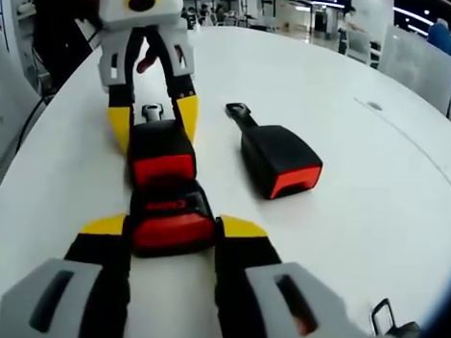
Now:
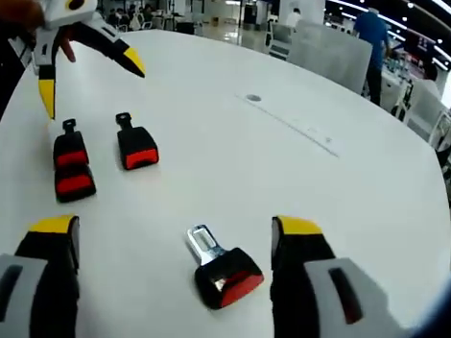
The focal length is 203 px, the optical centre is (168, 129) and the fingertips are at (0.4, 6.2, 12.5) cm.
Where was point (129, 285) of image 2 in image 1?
out of view
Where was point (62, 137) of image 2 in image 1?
[142, 126]
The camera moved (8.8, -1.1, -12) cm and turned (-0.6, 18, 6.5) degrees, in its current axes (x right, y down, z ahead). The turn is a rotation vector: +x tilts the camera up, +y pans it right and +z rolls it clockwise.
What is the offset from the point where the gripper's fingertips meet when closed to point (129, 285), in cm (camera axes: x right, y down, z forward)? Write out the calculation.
Match in image 1: out of view, so can't triangulate
Estimated depth ≈ 14.3 cm
Right of the camera ≈ -3.6 cm
Down from the camera ≈ 14.3 cm
Offset = (right, down, depth) − fingertips = (-3.6, 14.3, 14.3) − (0.4, 6.2, 12.5) = (-4.0, 8.1, 1.8) cm
Between the fingers? no
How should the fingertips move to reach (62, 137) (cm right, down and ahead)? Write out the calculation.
Match in image 1: (142, 126)
Lens distortion: too large to triangulate
Estimated depth ≈ 28.0 cm
Right of the camera ≈ -16.0 cm
Down from the camera ≈ 1.2 cm
Offset = (right, down, depth) − fingertips = (-16.0, 1.2, 28.0) − (0.4, 6.2, 12.5) = (-16.4, -5.0, 15.5) cm
Between the fingers? no
